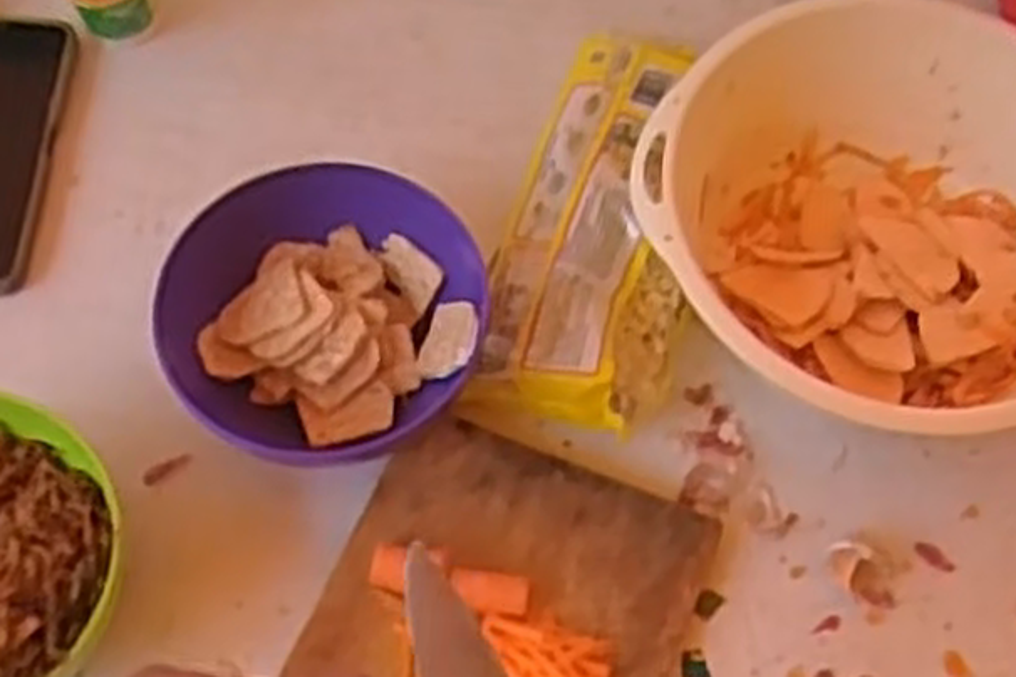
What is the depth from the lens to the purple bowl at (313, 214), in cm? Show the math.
Opposite edges: (151, 313), (488, 313)
True span across the line of sight ≈ 16.5 cm
Span in the image = 488 - 151 = 337 px
Focal length ≈ 1320 px
Depth = focal length × true span / span in the image = 1320 × 16.5 / 337 = 64.6 cm
